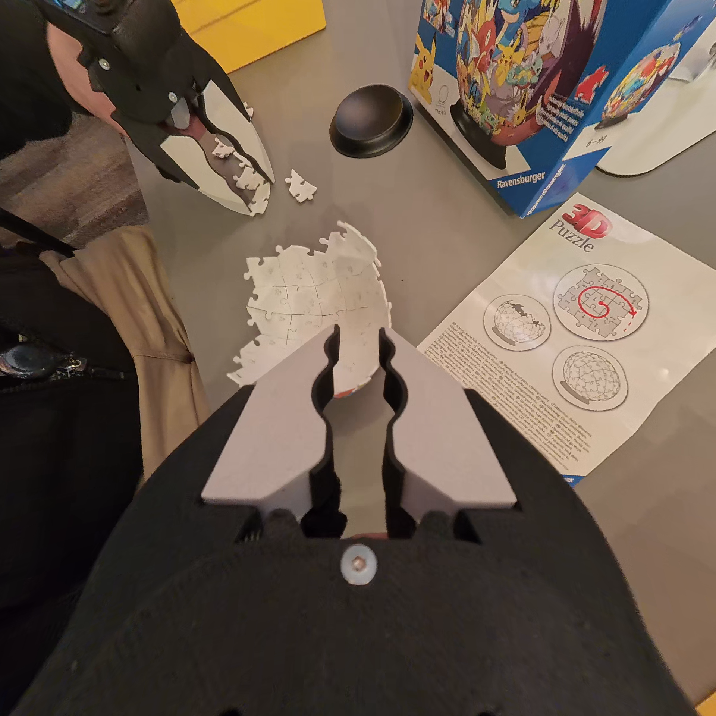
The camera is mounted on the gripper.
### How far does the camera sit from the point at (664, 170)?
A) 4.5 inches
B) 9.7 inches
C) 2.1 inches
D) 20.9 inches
B

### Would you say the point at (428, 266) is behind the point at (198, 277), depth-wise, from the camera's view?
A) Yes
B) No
B

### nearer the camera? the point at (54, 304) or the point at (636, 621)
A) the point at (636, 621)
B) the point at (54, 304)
A

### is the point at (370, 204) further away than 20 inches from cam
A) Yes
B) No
B

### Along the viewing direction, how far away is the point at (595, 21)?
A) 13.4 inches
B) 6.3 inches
B

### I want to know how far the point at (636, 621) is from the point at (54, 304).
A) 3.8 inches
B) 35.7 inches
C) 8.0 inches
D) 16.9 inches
D

